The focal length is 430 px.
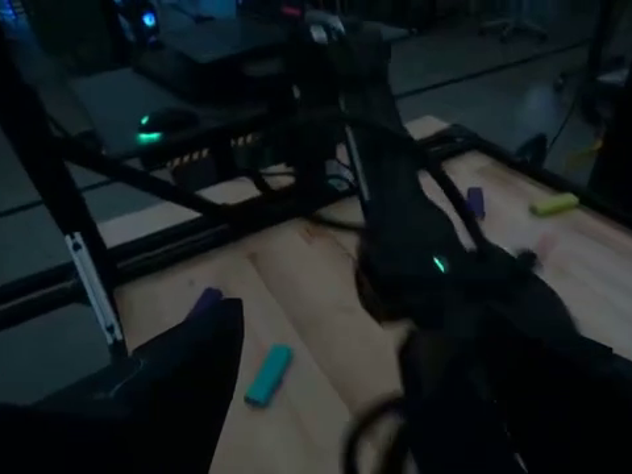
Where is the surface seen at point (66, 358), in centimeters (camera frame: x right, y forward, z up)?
(-31.5, 54.0, -15.4)

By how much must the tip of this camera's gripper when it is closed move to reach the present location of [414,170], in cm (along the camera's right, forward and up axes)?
(6.1, 20.6, 6.8)

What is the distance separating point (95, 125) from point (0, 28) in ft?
1.81

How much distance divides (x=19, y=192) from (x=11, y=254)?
63.2 centimetres

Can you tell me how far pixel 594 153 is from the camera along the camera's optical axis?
2386mm

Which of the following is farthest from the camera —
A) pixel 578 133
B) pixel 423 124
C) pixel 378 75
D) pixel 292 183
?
pixel 578 133

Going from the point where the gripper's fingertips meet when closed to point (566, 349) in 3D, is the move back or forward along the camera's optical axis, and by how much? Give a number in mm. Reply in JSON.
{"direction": "back", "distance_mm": 34}

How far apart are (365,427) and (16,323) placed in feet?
1.60

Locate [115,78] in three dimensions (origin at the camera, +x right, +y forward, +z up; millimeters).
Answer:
(-577, 1231, 456)

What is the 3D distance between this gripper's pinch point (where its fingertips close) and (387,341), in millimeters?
433

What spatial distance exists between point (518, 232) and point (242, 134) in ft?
1.93

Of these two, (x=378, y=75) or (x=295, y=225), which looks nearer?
(x=378, y=75)

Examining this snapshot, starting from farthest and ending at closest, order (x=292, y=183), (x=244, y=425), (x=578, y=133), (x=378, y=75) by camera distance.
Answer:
(x=578, y=133) → (x=292, y=183) → (x=244, y=425) → (x=378, y=75)

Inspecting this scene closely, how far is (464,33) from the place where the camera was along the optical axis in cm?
451.2

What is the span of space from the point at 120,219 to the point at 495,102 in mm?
3031

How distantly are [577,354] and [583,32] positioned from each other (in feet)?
17.07

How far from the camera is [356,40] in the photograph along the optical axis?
0.34 meters

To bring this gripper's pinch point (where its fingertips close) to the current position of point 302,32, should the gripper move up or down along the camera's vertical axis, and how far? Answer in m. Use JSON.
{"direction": "up", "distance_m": 0.207}

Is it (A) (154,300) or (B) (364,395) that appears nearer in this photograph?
(B) (364,395)

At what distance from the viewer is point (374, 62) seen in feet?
1.11

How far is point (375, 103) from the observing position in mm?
330

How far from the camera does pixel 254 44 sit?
0.97 metres

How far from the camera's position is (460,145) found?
86.4 centimetres

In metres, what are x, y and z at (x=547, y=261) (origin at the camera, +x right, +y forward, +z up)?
(0.332, 0.608, -0.035)

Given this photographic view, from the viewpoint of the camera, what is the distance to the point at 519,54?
3.86 m

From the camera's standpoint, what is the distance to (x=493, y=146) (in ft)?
2.77

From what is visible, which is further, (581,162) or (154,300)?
(581,162)
